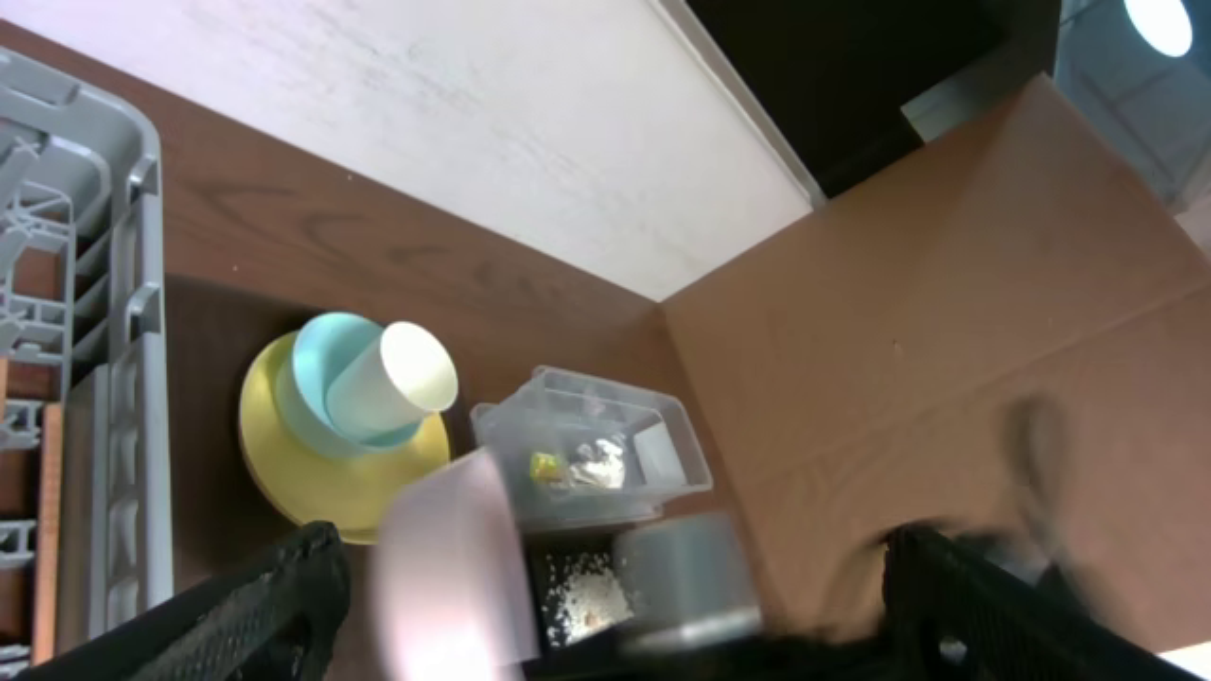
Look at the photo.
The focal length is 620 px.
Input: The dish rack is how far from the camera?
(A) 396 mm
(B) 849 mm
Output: (A) 396 mm
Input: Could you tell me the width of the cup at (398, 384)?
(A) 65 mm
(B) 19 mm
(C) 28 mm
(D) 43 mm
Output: (A) 65 mm
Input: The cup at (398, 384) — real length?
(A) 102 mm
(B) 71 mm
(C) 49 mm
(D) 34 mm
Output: (A) 102 mm
